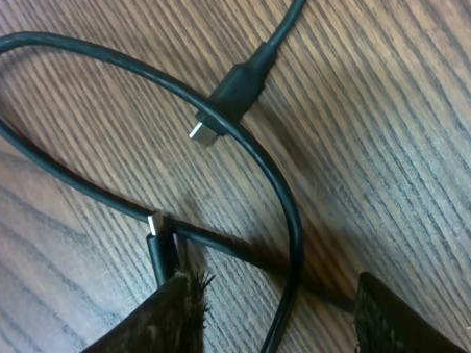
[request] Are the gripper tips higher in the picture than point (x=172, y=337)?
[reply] Yes.
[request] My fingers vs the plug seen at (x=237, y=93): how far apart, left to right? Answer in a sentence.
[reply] The left/right gap between the gripper fingers and the plug seen at (x=237, y=93) measures 1.6 centimetres to the left.
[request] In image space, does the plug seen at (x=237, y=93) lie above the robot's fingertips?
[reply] Yes.
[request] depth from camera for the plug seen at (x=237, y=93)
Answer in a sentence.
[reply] Looking through the camera, the plug seen at (x=237, y=93) is about 11.5 centimetres away.
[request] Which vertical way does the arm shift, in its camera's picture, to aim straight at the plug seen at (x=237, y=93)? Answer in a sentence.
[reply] To aim directly at the plug seen at (x=237, y=93), the end effector must shift, in its own camera frame, up.
